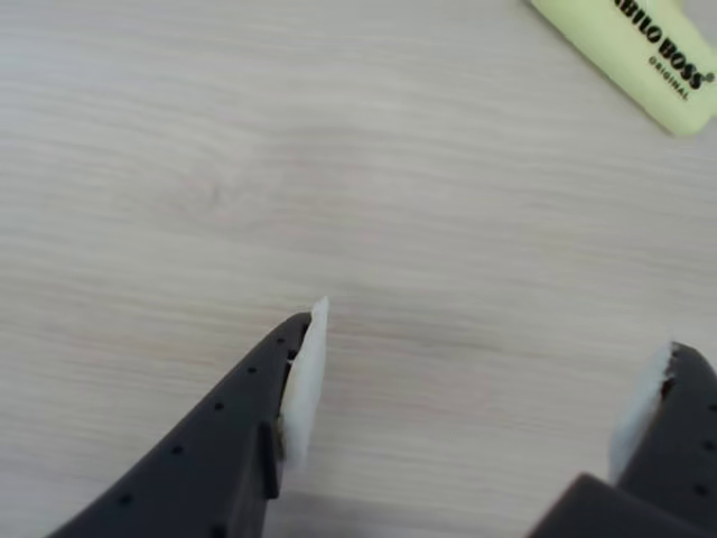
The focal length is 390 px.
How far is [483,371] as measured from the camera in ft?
0.427

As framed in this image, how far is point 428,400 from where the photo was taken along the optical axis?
0.423ft

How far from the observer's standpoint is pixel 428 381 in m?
0.129

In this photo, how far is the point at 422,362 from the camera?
130mm

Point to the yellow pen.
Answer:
(634, 47)
